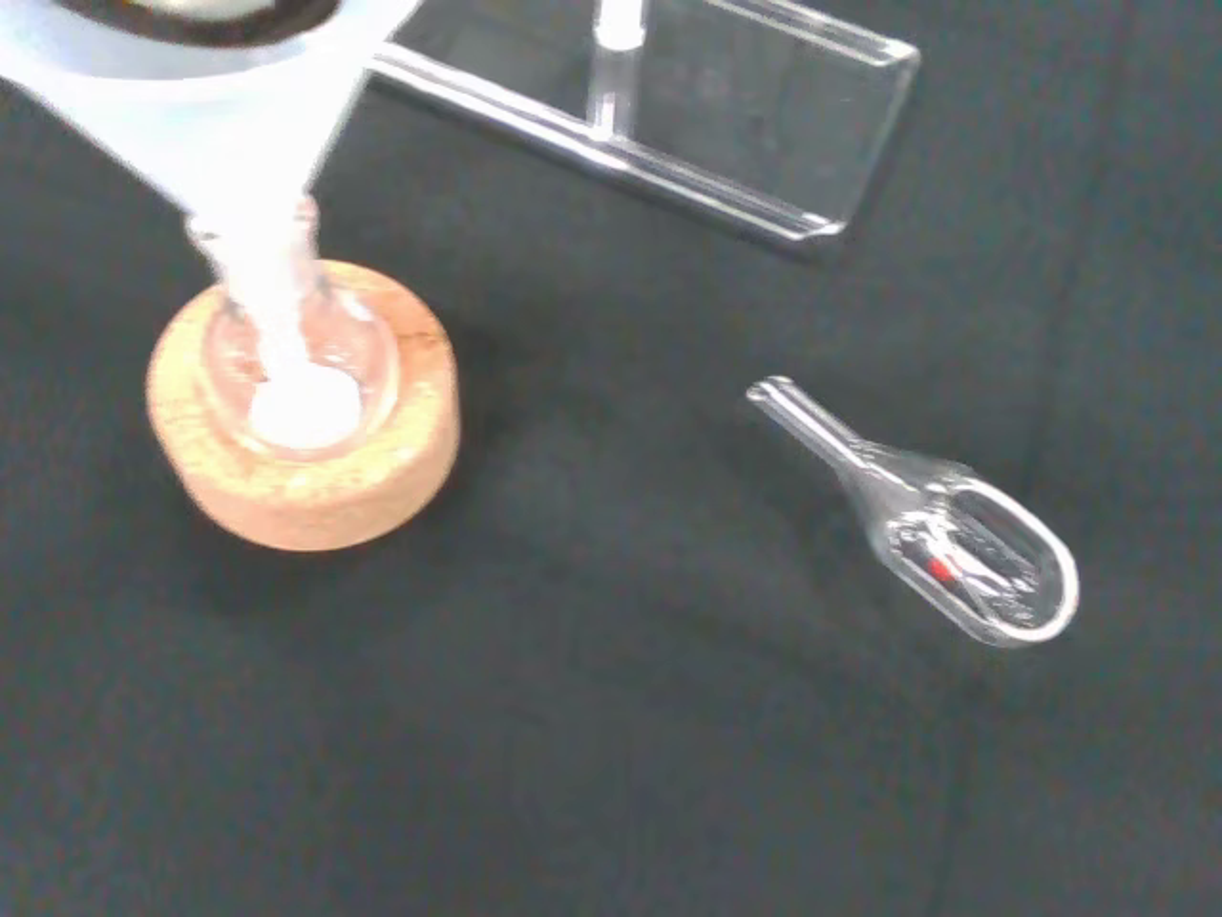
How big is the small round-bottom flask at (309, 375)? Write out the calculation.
True span ~ 7.9 cm
Endpoints: (150, 404), (451, 351)
Apparent span = sqrt((451 - 150)**2 + (404 - 351)**2) = 306 px
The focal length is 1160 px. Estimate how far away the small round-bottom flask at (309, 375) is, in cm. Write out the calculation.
Distance from the camera = focal length * true span / apparent span = 1160 * 7.9 / 306 = 29.9 cm
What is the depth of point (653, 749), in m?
0.30
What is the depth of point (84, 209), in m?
0.37
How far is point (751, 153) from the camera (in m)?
0.41
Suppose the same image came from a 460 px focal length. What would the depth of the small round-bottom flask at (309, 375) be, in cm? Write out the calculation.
Distance from the camera = focal length * true span / apparent span = 460 * 7.9 / 306 = 11.9 cm
